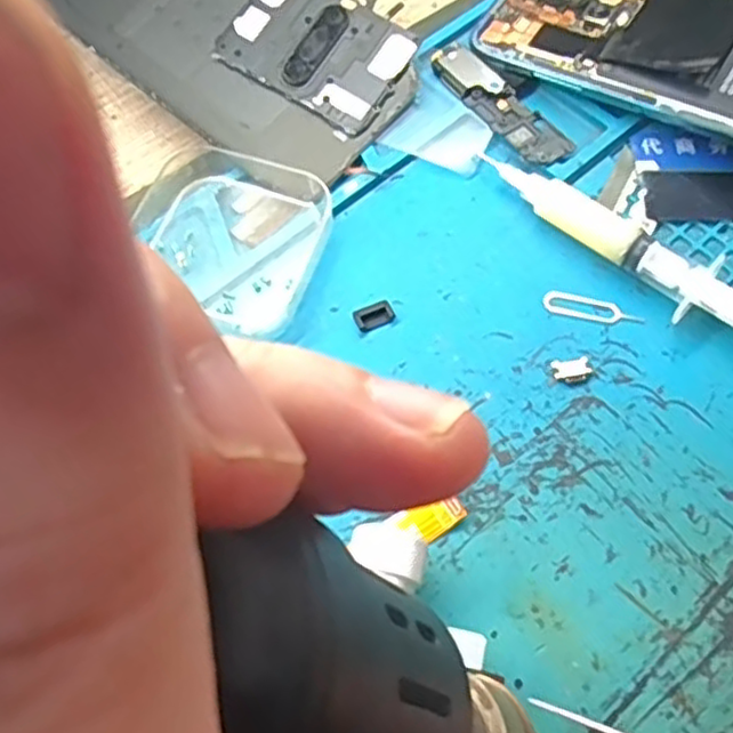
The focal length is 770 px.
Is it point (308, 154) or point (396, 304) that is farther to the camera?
point (308, 154)

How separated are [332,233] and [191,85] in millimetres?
83

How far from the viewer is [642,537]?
0.730 feet

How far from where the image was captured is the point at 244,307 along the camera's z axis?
258 millimetres

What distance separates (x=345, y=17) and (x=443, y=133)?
0.06 meters

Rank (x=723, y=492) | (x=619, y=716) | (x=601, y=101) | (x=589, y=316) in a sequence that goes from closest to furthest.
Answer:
(x=619, y=716), (x=723, y=492), (x=589, y=316), (x=601, y=101)

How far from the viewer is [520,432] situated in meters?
0.24

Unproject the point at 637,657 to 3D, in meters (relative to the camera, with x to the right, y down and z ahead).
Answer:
(0.073, 0.078, 0.208)

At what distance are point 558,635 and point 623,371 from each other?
8.5cm

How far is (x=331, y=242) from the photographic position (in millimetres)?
273

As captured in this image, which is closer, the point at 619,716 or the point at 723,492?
the point at 619,716

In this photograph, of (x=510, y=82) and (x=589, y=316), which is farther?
(x=510, y=82)

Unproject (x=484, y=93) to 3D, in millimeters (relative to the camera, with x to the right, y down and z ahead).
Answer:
(45, -105, 293)

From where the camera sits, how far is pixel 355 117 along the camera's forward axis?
287mm

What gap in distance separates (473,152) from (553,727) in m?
0.19

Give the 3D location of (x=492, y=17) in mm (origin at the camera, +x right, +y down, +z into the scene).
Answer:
(51, -140, 308)

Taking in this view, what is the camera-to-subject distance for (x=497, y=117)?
29.0 cm

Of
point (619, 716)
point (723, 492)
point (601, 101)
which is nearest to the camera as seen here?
point (619, 716)

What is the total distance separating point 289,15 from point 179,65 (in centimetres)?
4.6

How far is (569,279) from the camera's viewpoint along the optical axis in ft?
0.86

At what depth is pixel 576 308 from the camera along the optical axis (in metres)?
0.26

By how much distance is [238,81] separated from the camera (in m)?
0.29

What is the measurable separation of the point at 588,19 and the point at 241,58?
136 millimetres
